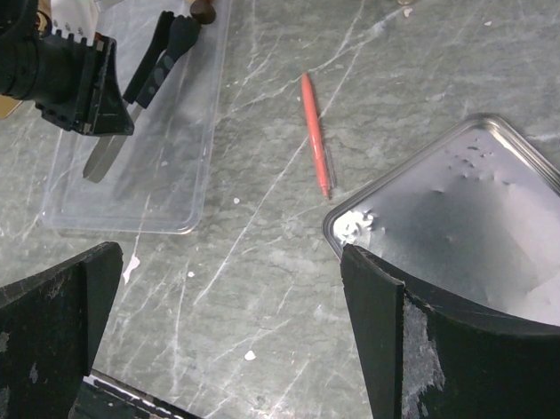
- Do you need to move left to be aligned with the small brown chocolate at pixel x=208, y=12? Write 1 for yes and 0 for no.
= 1
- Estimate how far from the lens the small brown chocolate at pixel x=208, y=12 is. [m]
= 0.491
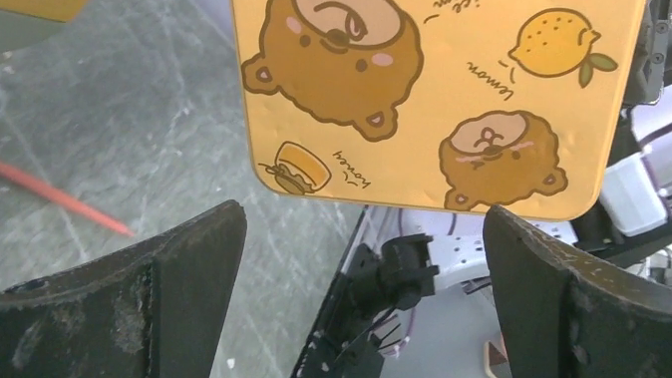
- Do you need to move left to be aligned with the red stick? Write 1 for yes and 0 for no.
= 1
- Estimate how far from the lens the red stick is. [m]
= 0.402
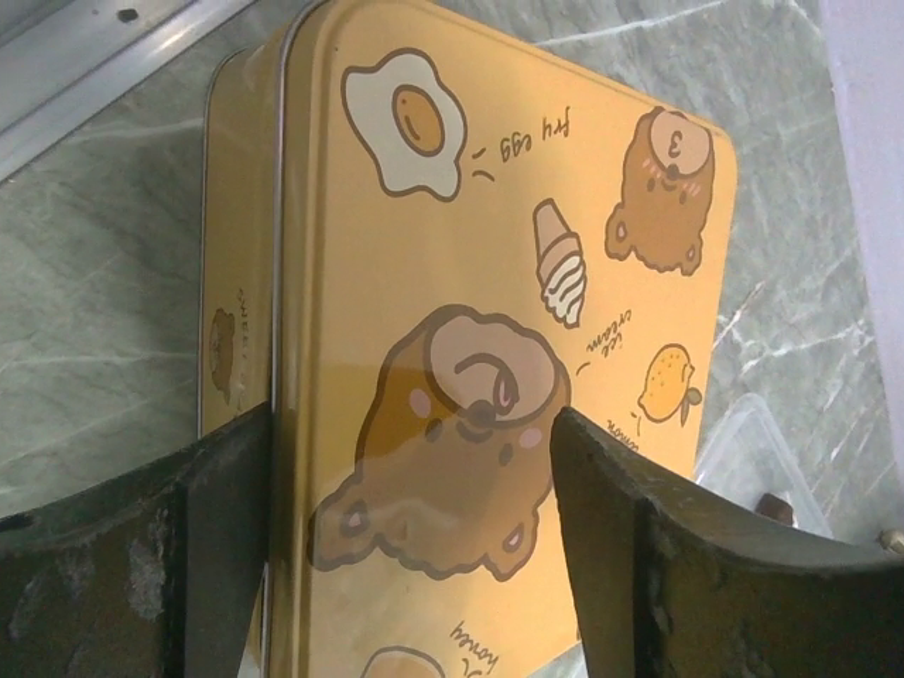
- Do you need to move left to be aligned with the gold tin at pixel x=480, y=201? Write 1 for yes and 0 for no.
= 0
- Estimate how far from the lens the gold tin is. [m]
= 0.138
